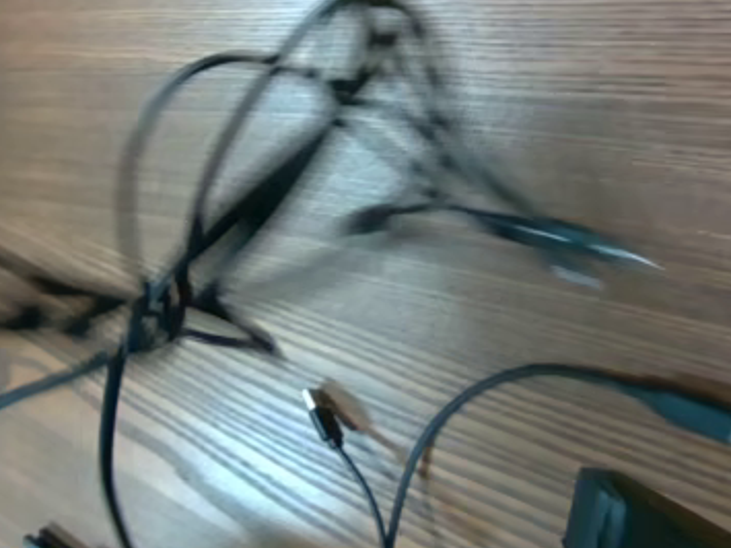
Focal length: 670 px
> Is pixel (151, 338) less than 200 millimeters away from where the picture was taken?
no
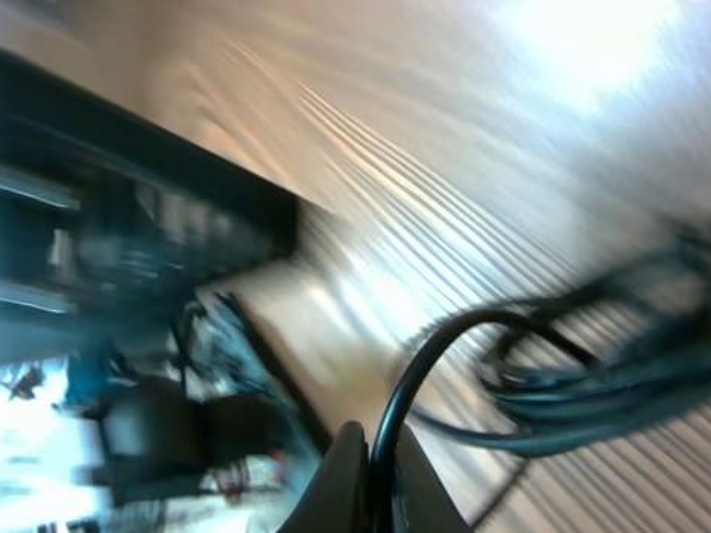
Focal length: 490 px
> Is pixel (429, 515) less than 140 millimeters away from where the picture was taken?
yes
